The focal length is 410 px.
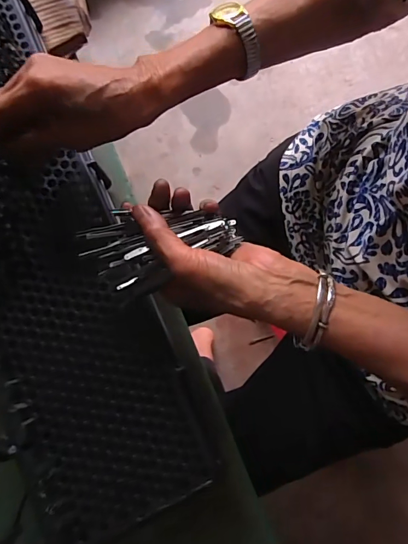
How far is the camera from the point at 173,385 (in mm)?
360

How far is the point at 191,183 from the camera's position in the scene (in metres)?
1.07

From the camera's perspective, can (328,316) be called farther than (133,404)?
No

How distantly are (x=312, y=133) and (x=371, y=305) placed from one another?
0.25 meters

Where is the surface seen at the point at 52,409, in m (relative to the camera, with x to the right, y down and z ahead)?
(-0.122, 0.110, 0.369)

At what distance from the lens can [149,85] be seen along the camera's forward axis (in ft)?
1.03

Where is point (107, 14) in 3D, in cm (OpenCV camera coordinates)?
(-27.0, -75.4, 115.5)

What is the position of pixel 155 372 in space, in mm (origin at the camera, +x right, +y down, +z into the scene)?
(-38, 81, 365)

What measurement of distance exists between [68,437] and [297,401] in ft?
1.03

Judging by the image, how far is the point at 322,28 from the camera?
34.6 centimetres

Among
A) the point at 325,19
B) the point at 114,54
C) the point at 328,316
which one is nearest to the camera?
the point at 328,316

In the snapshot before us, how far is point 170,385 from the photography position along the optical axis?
36.1 centimetres

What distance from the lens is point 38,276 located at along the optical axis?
0.38m

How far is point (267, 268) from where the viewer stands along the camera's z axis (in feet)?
0.97

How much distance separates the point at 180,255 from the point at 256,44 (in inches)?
7.93

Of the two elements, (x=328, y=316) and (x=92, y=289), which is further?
(x=92, y=289)

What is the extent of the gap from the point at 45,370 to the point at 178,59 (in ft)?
0.93

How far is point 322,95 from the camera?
1.07m

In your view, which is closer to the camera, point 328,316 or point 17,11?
point 328,316

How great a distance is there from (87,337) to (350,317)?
8.66 inches

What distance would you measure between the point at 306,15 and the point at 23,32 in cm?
29.0

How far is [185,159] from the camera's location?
1079 mm

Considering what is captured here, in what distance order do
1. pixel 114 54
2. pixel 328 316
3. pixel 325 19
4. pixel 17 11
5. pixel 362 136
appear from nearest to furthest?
pixel 328 316 → pixel 325 19 → pixel 362 136 → pixel 17 11 → pixel 114 54
